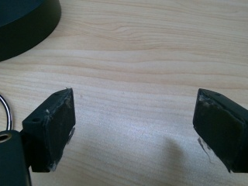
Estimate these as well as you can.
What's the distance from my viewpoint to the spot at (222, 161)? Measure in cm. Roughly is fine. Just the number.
8

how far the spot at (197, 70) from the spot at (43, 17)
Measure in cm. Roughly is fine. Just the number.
15

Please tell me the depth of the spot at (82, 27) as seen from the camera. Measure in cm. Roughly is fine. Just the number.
18

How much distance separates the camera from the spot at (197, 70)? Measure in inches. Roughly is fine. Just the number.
6

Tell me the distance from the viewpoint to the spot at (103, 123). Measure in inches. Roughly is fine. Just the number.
5

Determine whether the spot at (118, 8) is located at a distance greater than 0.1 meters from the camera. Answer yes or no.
yes

